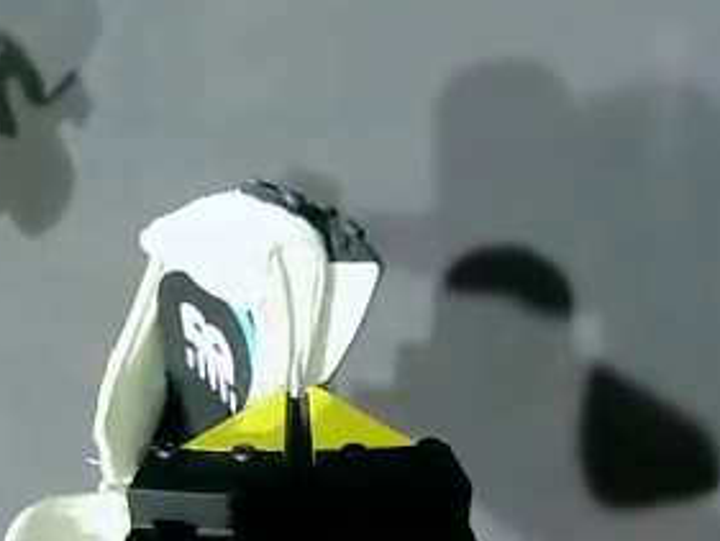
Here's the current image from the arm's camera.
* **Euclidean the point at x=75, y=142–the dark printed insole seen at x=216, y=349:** 21.0 cm.
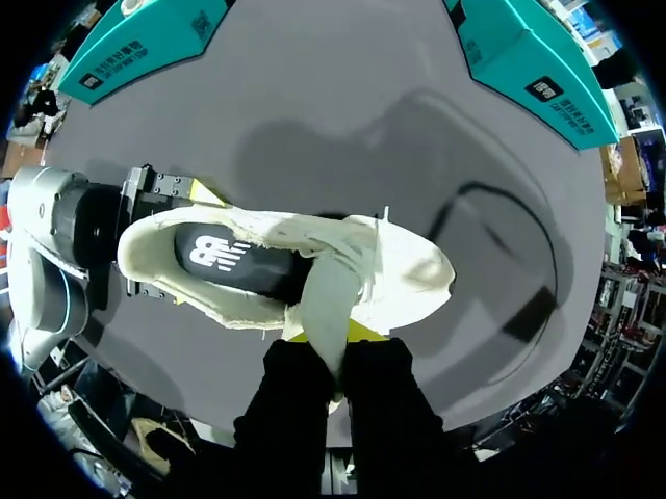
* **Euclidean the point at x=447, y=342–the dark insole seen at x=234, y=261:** 27.3 cm.
